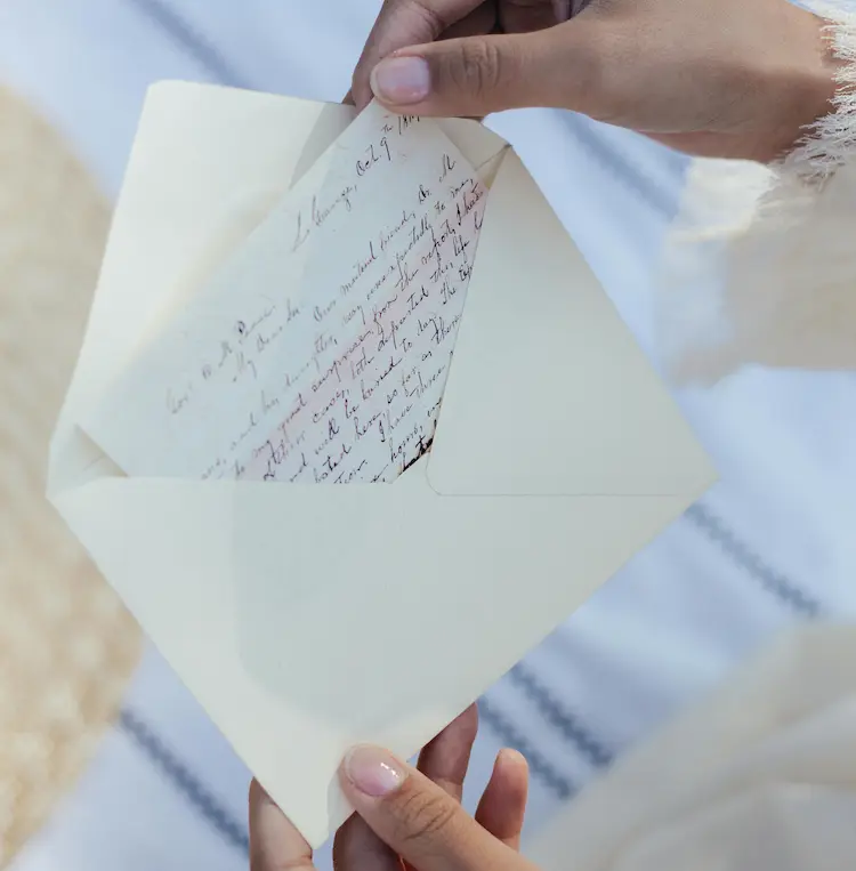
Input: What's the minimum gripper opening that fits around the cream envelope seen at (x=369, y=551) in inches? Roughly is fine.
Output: 7
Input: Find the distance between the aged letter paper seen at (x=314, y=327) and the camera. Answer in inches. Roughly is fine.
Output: 15
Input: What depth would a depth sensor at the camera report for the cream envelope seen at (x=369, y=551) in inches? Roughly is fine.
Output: 15
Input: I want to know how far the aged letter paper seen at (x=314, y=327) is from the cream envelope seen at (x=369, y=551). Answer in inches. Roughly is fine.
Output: 3
